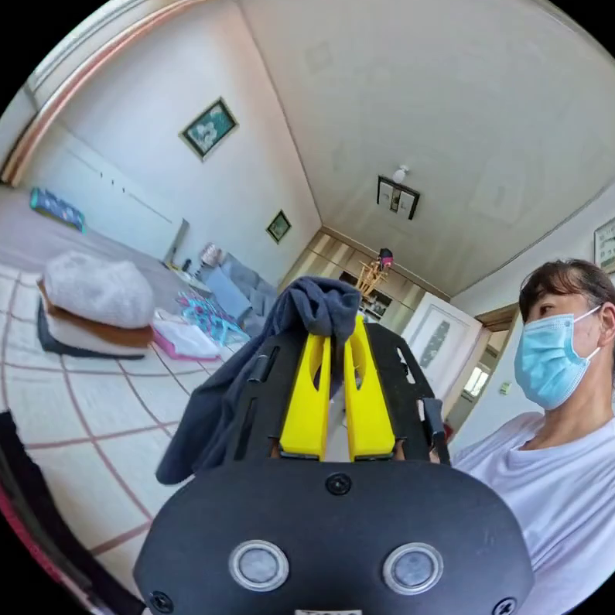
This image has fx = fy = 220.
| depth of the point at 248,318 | 140.9 inches |
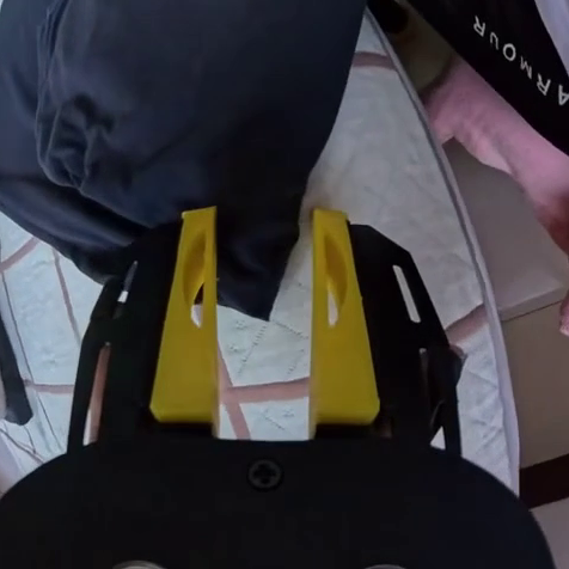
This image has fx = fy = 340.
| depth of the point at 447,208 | 10.0 inches |
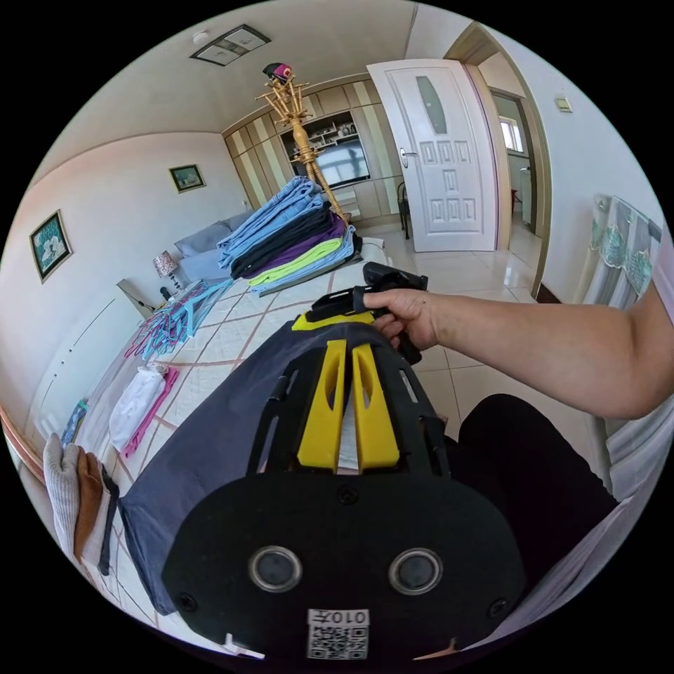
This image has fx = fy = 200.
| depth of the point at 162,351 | 31.4 inches |
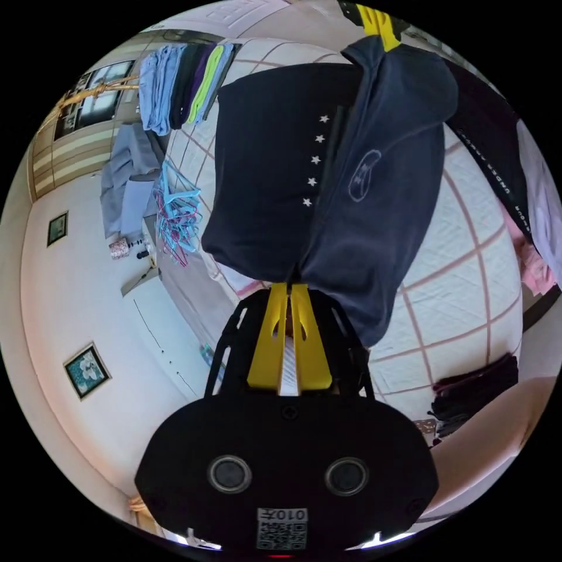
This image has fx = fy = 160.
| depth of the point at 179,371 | 72.8 inches |
